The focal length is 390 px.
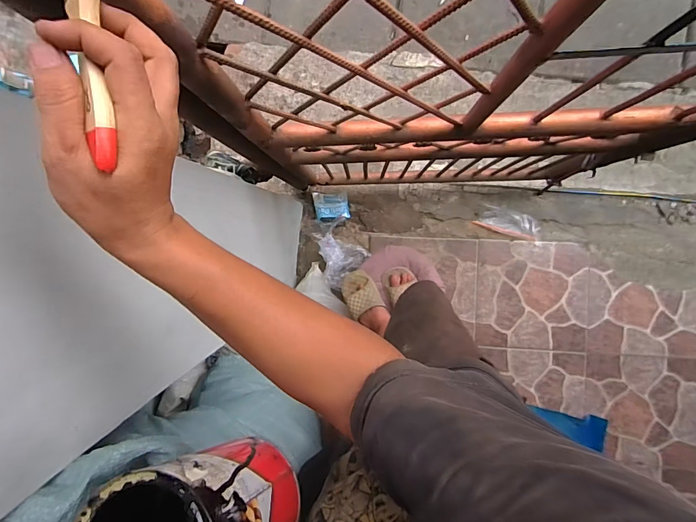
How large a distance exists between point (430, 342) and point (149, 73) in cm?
52.5

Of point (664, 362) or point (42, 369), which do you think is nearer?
point (42, 369)

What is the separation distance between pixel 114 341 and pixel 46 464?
12.2 cm

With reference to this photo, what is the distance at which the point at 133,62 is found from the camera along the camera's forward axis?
20.2 cm

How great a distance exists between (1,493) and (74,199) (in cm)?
27.6

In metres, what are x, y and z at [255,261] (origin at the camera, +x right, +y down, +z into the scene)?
(-0.242, -0.001, 1.001)

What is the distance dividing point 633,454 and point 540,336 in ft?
2.14

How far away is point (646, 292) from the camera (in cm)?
148.5

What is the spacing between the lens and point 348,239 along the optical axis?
1488mm

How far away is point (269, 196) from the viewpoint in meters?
1.01

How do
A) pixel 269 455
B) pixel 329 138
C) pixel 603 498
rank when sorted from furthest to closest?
pixel 329 138 > pixel 269 455 > pixel 603 498

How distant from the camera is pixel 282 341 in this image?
284 millimetres

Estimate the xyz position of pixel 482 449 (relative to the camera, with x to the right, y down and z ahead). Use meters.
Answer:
(0.075, 0.105, 0.221)

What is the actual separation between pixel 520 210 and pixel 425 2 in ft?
3.40

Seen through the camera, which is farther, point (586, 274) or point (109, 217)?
point (586, 274)

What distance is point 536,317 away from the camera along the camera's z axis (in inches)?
57.75

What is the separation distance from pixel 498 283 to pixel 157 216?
1408 millimetres

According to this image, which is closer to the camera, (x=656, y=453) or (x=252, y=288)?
(x=252, y=288)

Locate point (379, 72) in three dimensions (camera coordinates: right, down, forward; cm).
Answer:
(13.3, -81.3, 164.5)

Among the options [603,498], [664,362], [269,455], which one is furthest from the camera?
[664,362]

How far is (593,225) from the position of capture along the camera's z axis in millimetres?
1496

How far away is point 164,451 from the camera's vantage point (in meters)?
0.42

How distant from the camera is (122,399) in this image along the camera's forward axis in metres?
0.45
